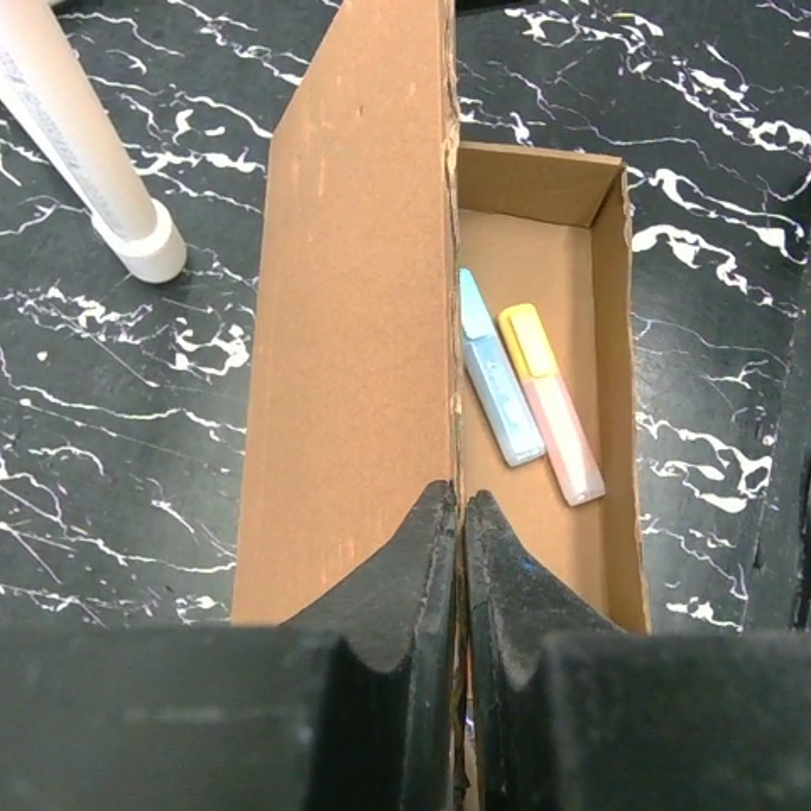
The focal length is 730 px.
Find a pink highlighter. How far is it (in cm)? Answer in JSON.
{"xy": [522, 330], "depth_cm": 41.3}
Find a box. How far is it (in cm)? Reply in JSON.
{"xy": [402, 203], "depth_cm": 18.1}
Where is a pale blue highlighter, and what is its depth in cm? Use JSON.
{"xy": [487, 362], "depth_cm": 40.8}
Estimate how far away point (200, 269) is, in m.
0.419
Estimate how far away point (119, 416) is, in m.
0.393
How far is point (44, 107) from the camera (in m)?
0.263
